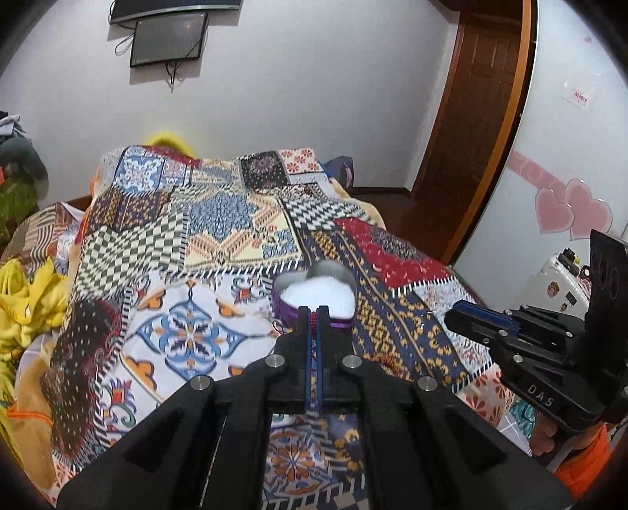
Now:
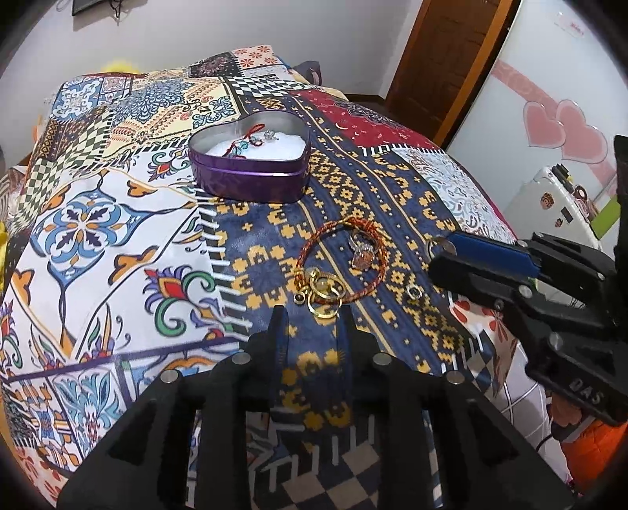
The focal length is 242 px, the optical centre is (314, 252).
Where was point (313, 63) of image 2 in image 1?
[347, 159]
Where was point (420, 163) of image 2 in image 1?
[433, 299]
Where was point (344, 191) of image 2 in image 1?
[378, 331]
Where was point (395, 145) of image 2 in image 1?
[416, 284]
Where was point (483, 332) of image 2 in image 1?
hidden
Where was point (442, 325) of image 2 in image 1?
hidden
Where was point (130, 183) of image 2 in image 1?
[218, 301]
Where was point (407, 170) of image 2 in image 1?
[422, 309]
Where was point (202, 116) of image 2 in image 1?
[270, 247]
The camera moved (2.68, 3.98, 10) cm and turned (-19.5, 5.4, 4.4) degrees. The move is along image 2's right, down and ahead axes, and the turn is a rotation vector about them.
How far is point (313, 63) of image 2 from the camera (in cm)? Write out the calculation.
In image 1: (347, 159)
Lens distortion: too large to triangulate
Depth by eye ≈ 111.1 cm
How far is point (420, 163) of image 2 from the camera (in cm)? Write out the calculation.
In image 1: (433, 299)
Lens distortion: too large to triangulate
Depth by eye ≈ 22.5 cm
